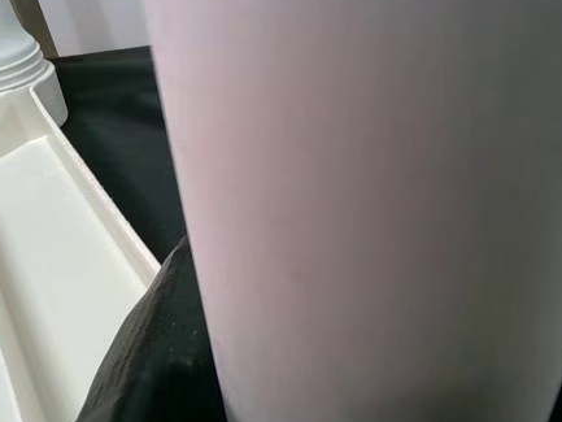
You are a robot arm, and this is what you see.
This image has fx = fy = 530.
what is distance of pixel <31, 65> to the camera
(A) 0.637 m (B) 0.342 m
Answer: B
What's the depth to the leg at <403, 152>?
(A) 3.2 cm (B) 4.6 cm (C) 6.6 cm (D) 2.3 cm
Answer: B
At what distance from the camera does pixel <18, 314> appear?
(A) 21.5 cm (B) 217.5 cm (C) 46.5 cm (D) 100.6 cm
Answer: A
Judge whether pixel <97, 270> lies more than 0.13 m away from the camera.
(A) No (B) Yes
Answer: B
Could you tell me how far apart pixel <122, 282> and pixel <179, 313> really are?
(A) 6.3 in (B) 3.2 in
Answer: A
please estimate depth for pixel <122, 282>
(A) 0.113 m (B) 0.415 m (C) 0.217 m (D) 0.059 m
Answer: C
